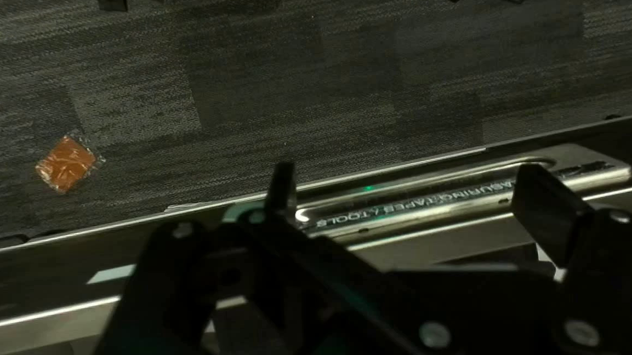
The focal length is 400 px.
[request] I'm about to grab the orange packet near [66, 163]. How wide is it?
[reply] 10.0 centimeters
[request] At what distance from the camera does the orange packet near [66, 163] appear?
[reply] 101.3 centimeters
